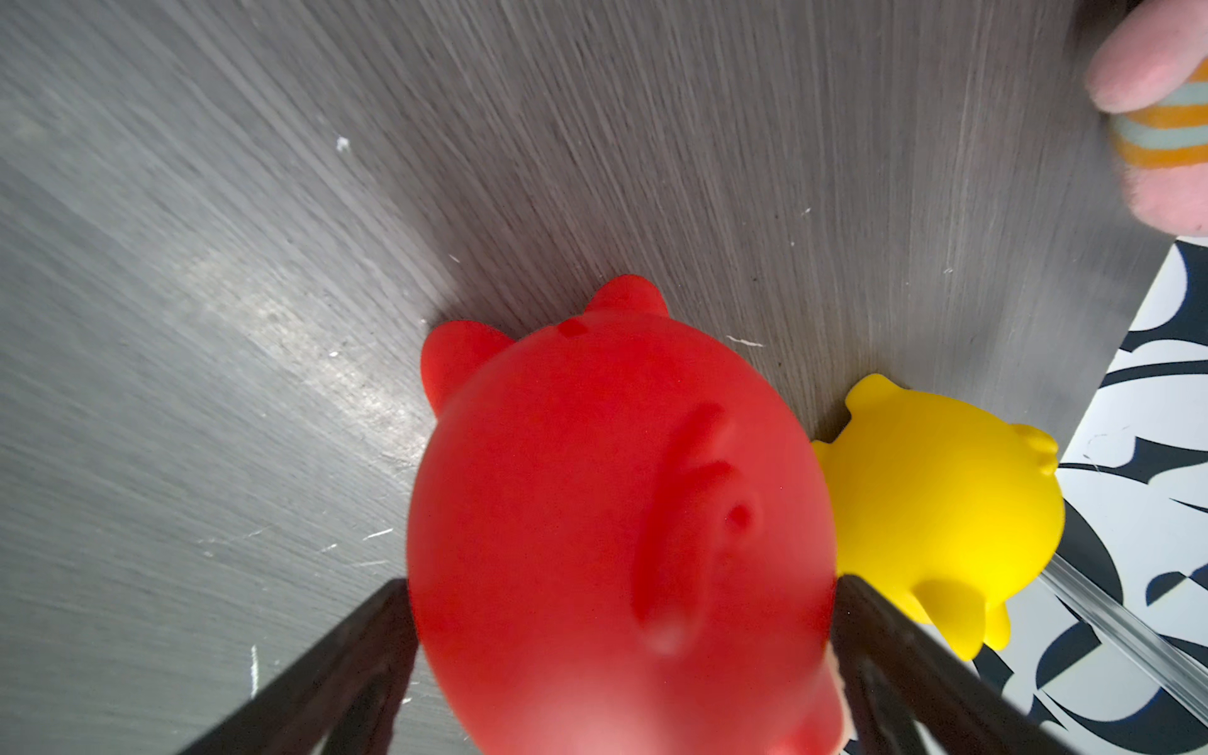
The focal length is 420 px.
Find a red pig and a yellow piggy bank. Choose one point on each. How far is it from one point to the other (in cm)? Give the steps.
Red pig: pixel (623, 528), depth: about 7.1 cm
Yellow piggy bank: pixel (945, 494), depth: about 19.2 cm
Offset across the image: about 15.2 cm
Depth offset = 19.2 - 7.1 = 12.1 cm
Distance = sqrt(offset across the image^2 + depth offset^2) = sqrt(15.2^2 + 12.1^2) = 19.4 cm
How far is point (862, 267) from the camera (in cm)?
19.4
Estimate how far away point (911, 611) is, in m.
0.203
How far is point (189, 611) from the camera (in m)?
0.154
